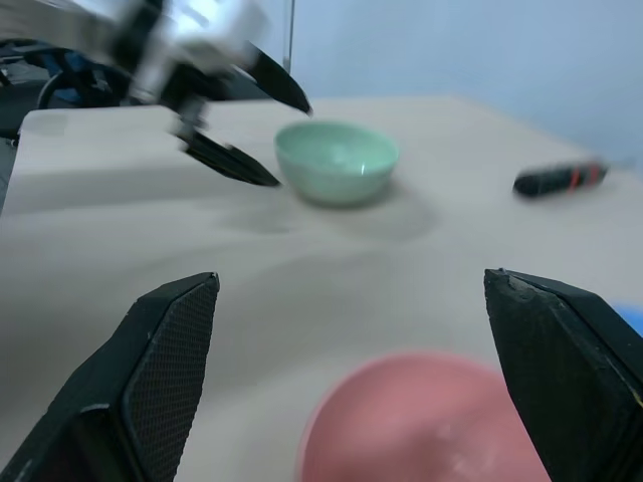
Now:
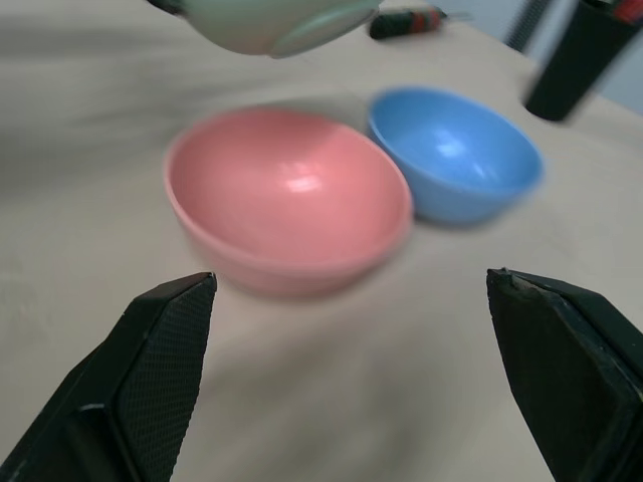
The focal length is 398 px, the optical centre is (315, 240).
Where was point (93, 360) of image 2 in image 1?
on the gripper
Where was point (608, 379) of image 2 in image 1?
on the gripper
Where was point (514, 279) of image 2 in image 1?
on the gripper
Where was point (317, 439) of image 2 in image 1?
out of view
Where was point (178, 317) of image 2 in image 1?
on the gripper
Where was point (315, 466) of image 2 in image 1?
out of view
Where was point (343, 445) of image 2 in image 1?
out of view
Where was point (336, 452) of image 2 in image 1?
out of view
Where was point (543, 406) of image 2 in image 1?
on the gripper
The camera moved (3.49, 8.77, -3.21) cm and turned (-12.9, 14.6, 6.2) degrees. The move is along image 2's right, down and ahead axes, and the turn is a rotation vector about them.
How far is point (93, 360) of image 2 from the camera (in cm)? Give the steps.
Match in image 1: it moves with the camera, so can't triangulate
Depth ≈ 6.2 cm
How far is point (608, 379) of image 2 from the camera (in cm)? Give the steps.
Match in image 1: it moves with the camera, so can't triangulate
Depth ≈ 5.8 cm
